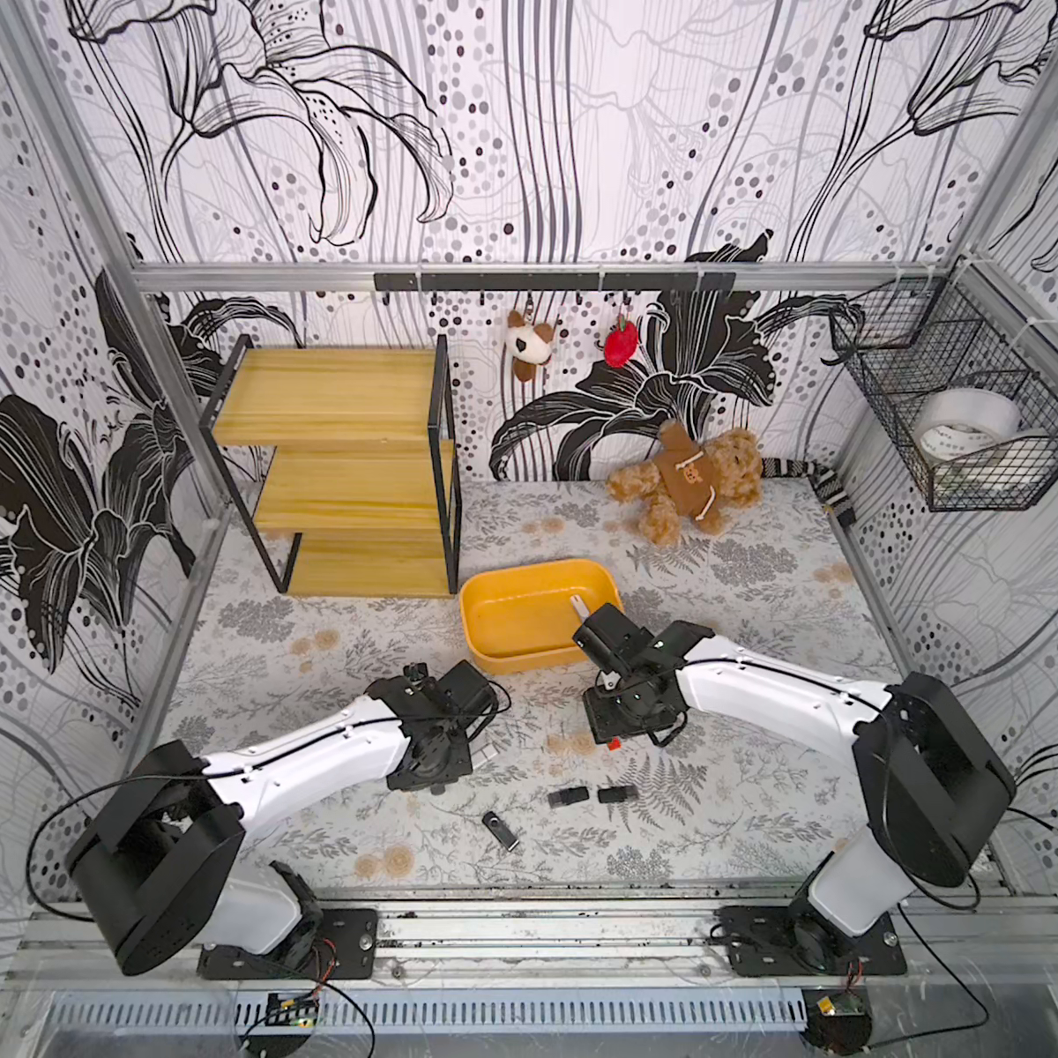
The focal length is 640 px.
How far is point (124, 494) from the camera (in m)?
0.961
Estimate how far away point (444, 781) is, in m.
0.756
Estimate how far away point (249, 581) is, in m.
1.097
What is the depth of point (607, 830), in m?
0.838
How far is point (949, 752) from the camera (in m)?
0.493
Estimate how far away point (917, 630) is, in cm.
104.5
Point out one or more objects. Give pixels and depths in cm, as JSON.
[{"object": "black silver swivel usb drive", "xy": [505, 837], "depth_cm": 82.5}, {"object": "black usb drive clear cap", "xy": [560, 798], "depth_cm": 86.0}, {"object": "wooden shelf with black frame", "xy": [363, 441], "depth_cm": 80.7}, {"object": "striped black white object", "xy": [826, 482], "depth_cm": 123.1}, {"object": "hanging red plush", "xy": [622, 343], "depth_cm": 96.3}, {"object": "black connector box", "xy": [839, 1017], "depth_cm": 72.5}]
